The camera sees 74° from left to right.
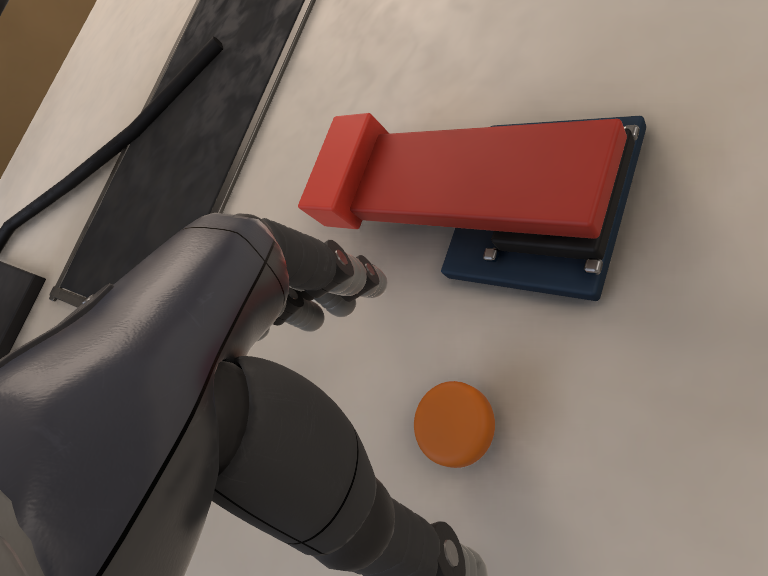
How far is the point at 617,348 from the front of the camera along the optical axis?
213 millimetres

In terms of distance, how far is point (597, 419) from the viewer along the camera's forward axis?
8.19 inches

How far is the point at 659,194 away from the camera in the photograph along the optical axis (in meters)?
0.23

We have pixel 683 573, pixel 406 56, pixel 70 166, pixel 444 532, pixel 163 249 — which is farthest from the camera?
pixel 70 166

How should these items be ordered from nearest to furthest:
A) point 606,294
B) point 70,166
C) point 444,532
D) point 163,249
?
point 163,249, point 444,532, point 606,294, point 70,166

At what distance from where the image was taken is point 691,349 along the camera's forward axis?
198 millimetres

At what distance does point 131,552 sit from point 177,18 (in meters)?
0.75

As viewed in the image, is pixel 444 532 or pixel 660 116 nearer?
pixel 444 532

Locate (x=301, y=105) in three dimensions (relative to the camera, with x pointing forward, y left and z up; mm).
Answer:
(421, 68, 150)

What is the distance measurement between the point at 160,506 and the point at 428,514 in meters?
0.18

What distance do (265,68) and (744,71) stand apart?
1.237ft

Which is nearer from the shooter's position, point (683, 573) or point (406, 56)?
point (683, 573)

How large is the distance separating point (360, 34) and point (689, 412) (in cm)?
35.7

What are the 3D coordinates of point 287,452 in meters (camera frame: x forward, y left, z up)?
(0.096, 0.018, -0.031)

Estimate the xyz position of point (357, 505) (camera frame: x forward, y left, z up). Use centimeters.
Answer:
(11.0, 0.6, -4.7)

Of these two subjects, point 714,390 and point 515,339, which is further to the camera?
point 515,339

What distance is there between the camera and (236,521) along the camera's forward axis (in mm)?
298

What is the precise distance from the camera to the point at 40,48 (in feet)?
4.52

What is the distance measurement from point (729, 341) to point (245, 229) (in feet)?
0.59

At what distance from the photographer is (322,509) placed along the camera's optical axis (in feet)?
0.34

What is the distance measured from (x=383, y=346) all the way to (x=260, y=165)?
21.9 centimetres

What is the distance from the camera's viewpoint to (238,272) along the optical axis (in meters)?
0.12

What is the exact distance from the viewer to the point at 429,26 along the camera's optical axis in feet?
1.19
